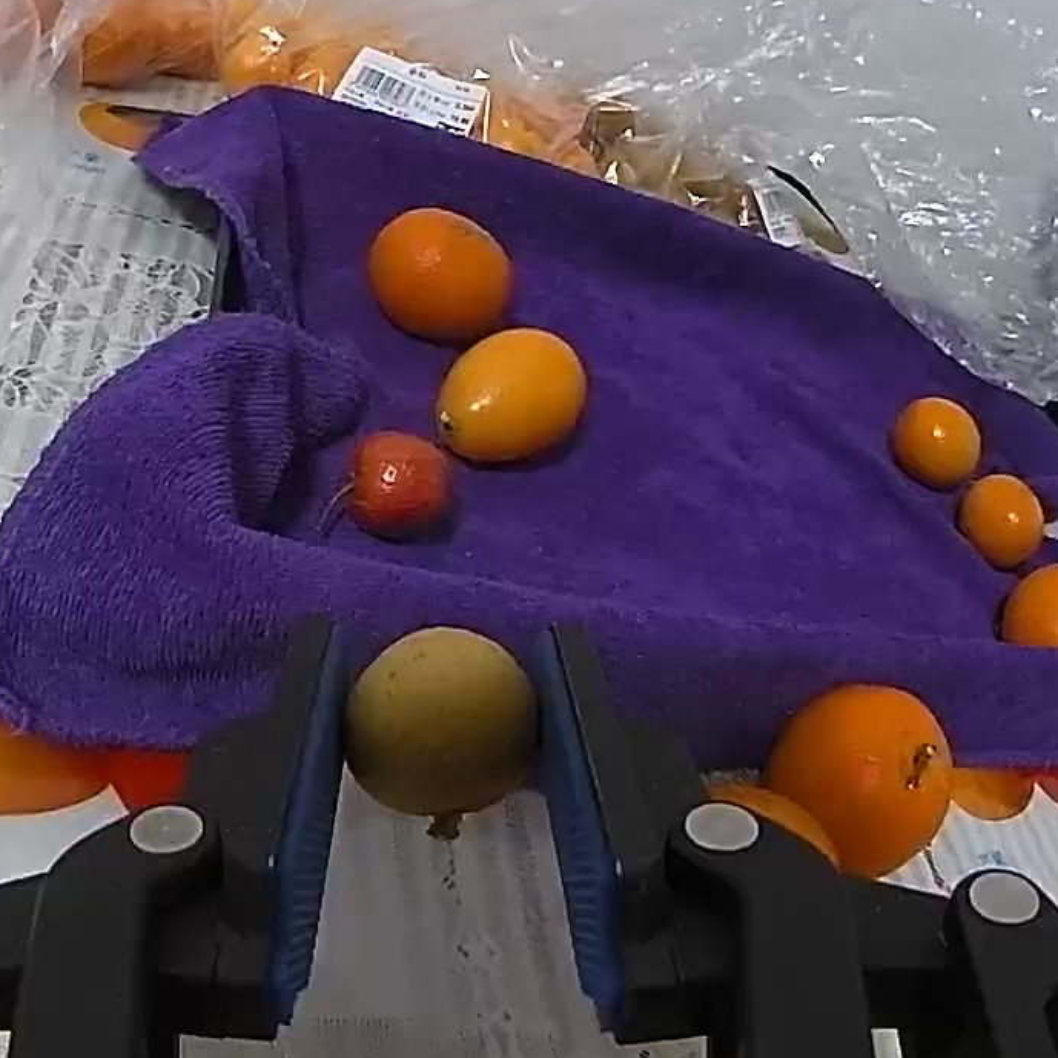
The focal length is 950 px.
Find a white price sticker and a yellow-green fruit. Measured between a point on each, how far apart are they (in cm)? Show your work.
White price sticker: pixel (380, 66), depth ≈ 37.4 cm
Yellow-green fruit: pixel (439, 725), depth ≈ 10.6 cm
Gap in the image plane ≈ 18.0 cm
Depth gap = 37.4 - 10.6 = 26.8 cm
Total distance = √(gap in the image plane² + depth gap²) = √(18.0² + 26.8²) = 32.3 cm
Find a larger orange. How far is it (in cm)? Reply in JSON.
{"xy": [866, 760], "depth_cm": 16.0}
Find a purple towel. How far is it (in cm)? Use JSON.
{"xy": [739, 545], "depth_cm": 25.0}
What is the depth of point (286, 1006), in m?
0.07
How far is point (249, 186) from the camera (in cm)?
23.8
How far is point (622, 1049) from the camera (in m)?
0.13
